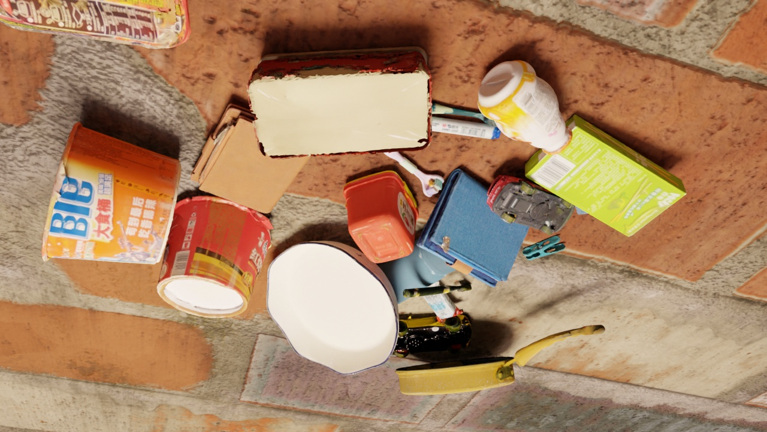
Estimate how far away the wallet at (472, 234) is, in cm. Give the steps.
Edge pixels: (434, 206), (518, 251)
Physical size ≈ 11.7 cm
Size in the image = √((518 − 434)² + (251 − 206)²) = 95 px
Focal length ≈ 550 px
Distance from the camera = focal length × physical size / size in the image = 550 × 11.7 / 95 = 67.7 cm
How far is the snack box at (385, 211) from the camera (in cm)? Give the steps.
Edge pixels: (381, 171), (381, 263)
Physical size ≈ 11.0 cm
Size in the image = 263 − 171 = 92 px
Distance from the camera = focal length × physical size / size in the image = 550 × 11.0 / 92 = 65.8 cm
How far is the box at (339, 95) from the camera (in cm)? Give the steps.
Edge pixels: (250, 108), (431, 97)
Physical size ≈ 17.3 cm
Size in the image = √((431 − 250)² + (108 − 97)²) = 181 px
Distance from the camera = focal length × physical size / size in the image = 550 × 17.3 / 181 = 52.6 cm
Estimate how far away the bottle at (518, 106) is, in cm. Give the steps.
Edge pixels: (488, 71), (563, 146)
Physical size ≈ 10.6 cm
Size in the image = √((563 − 488)² + (146 − 71)²) = 106 px
Distance from the camera = focal length × physical size / size in the image = 550 × 10.6 / 106 = 55.0 cm
